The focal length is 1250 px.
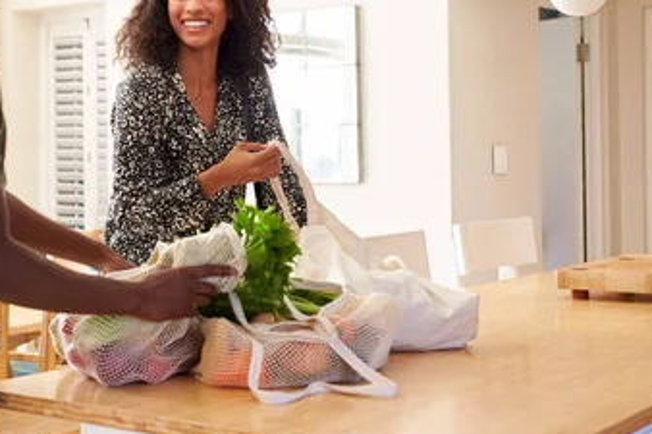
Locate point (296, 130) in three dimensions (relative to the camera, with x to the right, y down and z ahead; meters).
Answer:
(-0.14, -0.39, 5.65)

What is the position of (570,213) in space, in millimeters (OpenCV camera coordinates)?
(1240, -20, 6378)

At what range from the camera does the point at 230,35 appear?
2545 millimetres

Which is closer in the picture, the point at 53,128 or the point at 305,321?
the point at 305,321

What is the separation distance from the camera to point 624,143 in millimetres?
6472

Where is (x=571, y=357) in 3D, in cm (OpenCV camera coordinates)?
(38, 22, 195)

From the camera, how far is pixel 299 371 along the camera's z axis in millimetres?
1660

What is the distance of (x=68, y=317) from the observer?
1693 mm

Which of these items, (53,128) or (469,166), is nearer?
(469,166)

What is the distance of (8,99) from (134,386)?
5294mm

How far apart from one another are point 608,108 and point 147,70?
4424 millimetres

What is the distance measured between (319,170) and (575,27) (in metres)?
1.67

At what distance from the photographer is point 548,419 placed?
4.93 ft

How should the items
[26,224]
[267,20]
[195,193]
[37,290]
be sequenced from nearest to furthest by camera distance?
[37,290] < [26,224] < [195,193] < [267,20]

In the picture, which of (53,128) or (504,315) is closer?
(504,315)

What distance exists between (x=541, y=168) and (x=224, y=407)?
15.0 feet

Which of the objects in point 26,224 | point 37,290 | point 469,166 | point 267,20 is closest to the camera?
point 37,290

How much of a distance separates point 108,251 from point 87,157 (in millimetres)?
4792

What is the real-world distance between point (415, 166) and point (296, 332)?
3.69 metres

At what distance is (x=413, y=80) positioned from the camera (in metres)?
5.28

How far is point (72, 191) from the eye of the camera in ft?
21.9

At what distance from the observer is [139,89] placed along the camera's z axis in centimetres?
236

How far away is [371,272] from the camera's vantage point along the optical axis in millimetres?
1952
